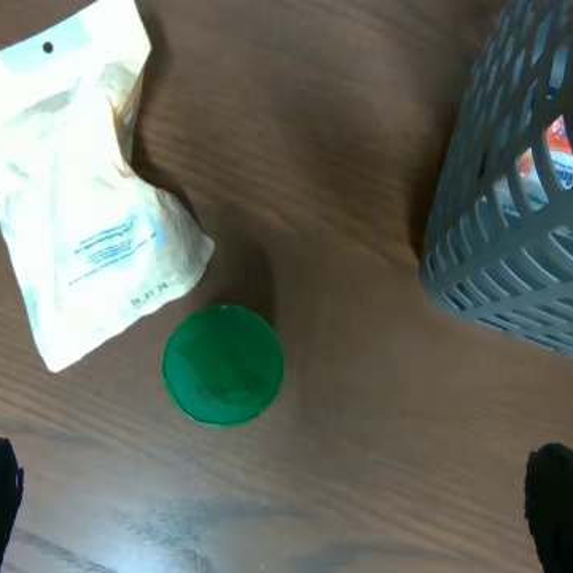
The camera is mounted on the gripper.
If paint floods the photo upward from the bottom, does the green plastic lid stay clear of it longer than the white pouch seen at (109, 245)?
no

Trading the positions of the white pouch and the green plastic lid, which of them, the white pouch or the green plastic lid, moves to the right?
the white pouch

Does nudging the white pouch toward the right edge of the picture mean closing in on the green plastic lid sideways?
yes

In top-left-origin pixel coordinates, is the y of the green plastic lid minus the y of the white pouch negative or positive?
positive

